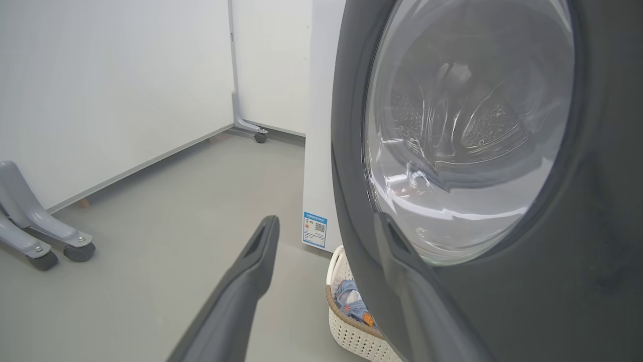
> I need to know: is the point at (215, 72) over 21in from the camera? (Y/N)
Y
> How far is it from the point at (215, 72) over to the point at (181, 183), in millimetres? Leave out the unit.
473
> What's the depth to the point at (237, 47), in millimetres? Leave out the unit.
1059
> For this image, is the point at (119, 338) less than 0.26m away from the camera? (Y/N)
N
